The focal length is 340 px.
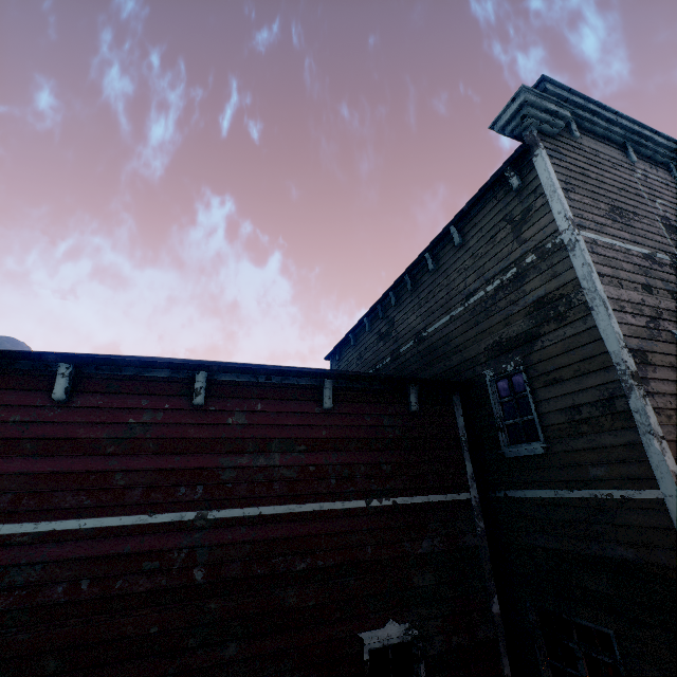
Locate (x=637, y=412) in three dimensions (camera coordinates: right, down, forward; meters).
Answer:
(3.98, 0.98, 4.51)

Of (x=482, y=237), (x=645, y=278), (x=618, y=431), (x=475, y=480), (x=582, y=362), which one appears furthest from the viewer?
(x=482, y=237)

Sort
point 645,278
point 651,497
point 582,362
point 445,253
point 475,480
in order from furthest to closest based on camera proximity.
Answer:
point 445,253, point 475,480, point 645,278, point 582,362, point 651,497

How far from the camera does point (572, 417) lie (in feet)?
17.5

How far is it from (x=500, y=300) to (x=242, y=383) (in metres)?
5.31

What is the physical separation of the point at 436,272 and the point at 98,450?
8133 millimetres

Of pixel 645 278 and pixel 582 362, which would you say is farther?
pixel 645 278

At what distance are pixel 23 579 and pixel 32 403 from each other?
6.81 ft

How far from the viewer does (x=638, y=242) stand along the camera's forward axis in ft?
20.8

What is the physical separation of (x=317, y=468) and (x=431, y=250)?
6529 mm

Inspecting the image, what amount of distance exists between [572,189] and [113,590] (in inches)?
371

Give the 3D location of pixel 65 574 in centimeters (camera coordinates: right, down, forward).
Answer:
(-327, 283, 405)

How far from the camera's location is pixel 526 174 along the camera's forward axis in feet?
21.7

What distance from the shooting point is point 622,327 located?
5.05m

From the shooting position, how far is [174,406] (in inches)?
203

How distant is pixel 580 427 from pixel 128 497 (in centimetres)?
661

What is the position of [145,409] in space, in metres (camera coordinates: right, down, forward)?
(-2.87, 1.06, 5.03)

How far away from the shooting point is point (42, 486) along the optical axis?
14.1 ft

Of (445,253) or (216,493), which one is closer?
(216,493)

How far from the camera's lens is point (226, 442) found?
17.2 feet

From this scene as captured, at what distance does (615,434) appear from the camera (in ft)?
15.6

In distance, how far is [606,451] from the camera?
4.84 m

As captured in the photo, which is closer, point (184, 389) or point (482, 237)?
point (184, 389)
